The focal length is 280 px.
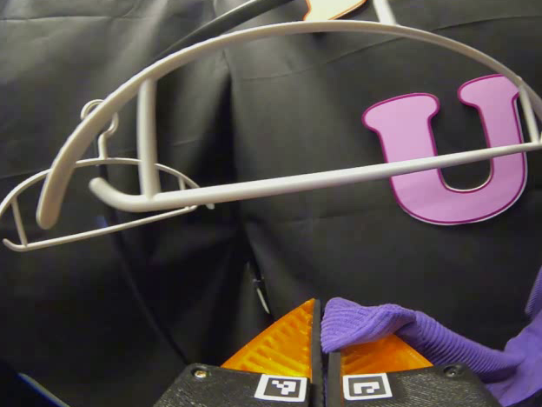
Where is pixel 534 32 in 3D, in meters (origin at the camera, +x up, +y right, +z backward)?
(0.321, 0.429, -0.213)

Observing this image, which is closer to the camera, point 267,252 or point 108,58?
point 108,58

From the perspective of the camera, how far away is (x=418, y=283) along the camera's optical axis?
1.473ft

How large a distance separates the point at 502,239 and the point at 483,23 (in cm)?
44.5

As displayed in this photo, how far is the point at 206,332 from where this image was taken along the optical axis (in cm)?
50.2

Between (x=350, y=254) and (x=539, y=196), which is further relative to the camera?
(x=350, y=254)

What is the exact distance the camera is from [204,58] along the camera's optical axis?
0.588m

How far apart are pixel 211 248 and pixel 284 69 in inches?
18.21

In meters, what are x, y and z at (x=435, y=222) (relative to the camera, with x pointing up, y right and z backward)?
(-0.044, 0.281, -0.419)

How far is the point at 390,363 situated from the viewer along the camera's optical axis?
0.078m

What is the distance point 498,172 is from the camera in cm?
34.7

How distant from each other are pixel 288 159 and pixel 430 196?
30.1 cm

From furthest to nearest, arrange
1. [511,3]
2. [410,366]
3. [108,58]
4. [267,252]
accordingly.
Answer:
[267,252]
[108,58]
[511,3]
[410,366]

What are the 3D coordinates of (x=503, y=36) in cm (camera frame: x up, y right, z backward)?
(31.5, 37.7, -25.7)

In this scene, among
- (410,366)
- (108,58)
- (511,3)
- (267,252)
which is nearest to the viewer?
(410,366)

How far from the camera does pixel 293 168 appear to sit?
0.580m

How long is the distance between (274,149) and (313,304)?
504 mm

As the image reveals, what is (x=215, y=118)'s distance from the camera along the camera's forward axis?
59.6 centimetres

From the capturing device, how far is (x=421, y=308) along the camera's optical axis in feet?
1.476

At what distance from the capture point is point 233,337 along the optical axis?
0.543 meters

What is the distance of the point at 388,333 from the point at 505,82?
0.467 m

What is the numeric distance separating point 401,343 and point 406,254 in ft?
1.369

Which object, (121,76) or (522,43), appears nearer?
(522,43)
